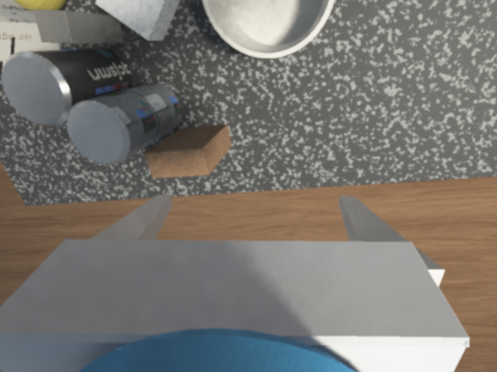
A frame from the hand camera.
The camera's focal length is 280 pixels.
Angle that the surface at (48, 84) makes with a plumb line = 90°
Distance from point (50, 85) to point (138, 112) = 8.1cm
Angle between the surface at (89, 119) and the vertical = 90°
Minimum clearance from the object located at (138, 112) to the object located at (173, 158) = 0.6cm
